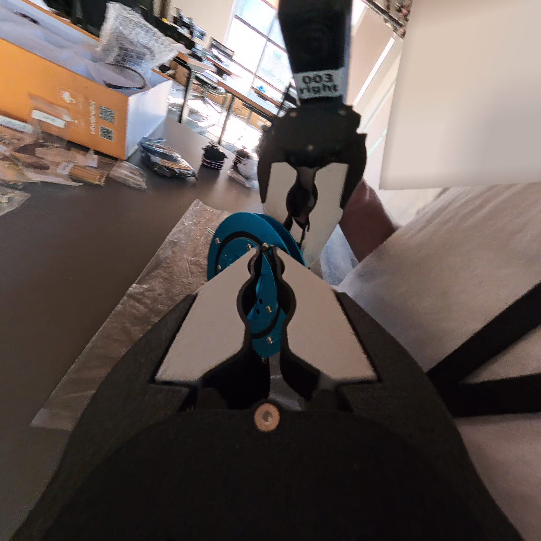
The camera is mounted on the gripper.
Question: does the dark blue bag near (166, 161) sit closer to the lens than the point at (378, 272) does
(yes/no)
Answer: no

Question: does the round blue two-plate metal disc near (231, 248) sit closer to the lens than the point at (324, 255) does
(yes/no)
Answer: yes

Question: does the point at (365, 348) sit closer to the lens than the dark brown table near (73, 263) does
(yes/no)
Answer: yes

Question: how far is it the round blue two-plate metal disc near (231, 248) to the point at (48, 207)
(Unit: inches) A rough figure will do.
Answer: 8

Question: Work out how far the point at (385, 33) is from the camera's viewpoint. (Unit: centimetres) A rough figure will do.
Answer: 420

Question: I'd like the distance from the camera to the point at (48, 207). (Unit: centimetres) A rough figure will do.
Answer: 23

